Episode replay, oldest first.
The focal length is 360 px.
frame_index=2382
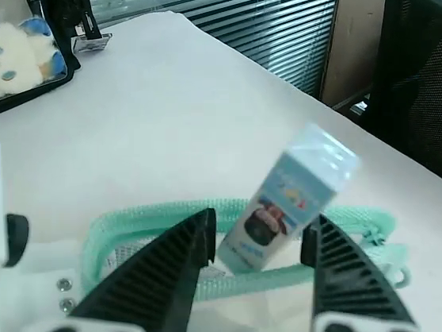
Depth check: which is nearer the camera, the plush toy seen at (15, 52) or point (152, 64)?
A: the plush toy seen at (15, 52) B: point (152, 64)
A
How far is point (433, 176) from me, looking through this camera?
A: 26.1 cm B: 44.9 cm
B
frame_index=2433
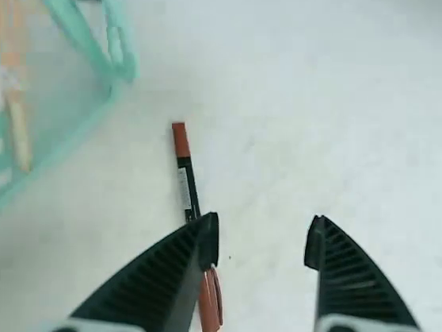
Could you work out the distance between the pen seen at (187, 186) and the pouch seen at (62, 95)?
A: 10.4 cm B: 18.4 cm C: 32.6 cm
A
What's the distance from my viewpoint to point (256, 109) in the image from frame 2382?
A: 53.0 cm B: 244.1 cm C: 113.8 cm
A
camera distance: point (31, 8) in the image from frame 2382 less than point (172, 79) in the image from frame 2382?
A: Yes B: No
A
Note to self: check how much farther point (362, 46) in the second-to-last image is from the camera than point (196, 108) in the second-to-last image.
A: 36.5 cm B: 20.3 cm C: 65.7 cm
C
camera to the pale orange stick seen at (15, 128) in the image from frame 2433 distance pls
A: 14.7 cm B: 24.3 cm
B
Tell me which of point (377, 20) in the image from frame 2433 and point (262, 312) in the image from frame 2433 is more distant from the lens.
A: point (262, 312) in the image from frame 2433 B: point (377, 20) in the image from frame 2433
B
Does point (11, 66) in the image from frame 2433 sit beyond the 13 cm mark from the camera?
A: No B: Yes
B
